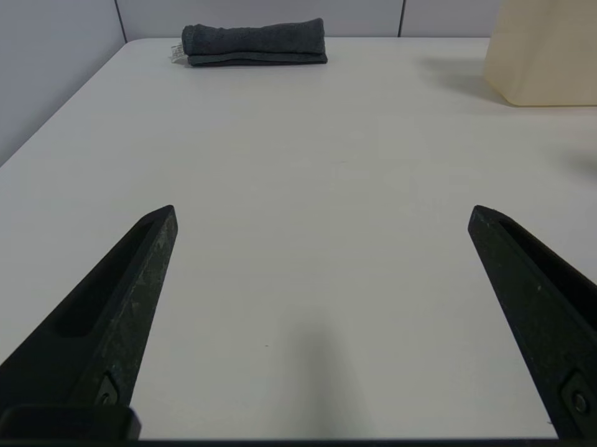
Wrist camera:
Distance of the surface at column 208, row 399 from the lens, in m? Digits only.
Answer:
0.175
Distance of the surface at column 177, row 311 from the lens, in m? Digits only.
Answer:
0.211
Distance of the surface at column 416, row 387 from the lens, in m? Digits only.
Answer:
0.180
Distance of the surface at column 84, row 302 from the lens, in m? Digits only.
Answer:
0.080
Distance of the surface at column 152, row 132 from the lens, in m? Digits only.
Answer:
0.364
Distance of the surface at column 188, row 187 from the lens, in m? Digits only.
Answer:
0.298
